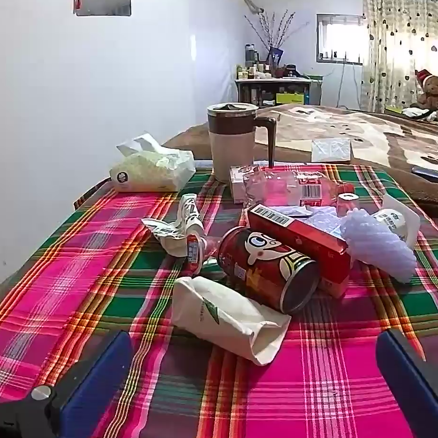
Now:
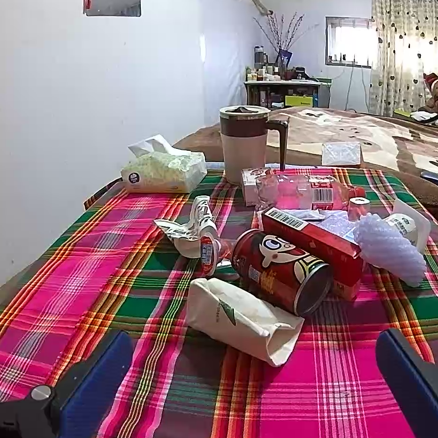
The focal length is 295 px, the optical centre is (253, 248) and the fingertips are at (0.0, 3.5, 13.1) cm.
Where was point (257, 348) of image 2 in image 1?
[241, 347]
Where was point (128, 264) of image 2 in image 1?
[115, 264]
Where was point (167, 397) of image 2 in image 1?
[153, 398]
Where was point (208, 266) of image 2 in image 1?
[194, 265]
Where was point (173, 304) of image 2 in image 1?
[159, 303]
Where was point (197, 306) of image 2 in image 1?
[182, 304]
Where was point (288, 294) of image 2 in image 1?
[274, 291]
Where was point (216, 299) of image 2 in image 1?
[200, 298]
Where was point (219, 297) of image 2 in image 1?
[203, 296]
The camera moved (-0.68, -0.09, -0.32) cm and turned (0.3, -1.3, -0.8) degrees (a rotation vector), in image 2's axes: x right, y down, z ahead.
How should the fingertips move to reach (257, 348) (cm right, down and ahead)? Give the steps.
In image 1: (241, 347)
Lens distortion: small
Without the rotation = (241, 347) rotated by (-0.3, 1.3, 0.8) degrees = (246, 349)
Parallax in x = 246 - 257 = -11 px
Pixels from centre = 246 - 253 = -7 px
Depth = (focal length * move right - pixels from centre * move ahead) / parallax = (295 * (-0.68) - (-7) * (-0.32)) / (-11) = (-200.6 - 2.24) / (-11) = -202.84 / (-11) = 18.4 cm
Right of the camera ~ 0.2 cm
Down from the camera ~ 6.5 cm
From the fingertips = (right, down, depth) - fingertips = (0.2, 6.5, 18.4) - (0.0, 3.5, 13.1) = (0.2, 3.0, 5.3) cm
Would closing now pinch that exact spot? no
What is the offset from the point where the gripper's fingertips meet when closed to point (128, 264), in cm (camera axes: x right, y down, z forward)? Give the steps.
In image 1: (115, 264)
Lens distortion: too large to triangulate
Depth ~ 31.8 cm
Right of the camera ~ -14.4 cm
Down from the camera ~ 1.8 cm
From the fingertips = (right, down, depth) - fingertips = (-14.4, 1.8, 31.8) - (0.0, 3.5, 13.1) = (-14.4, -1.7, 18.7) cm
Would closing now pinch that exact spot? no
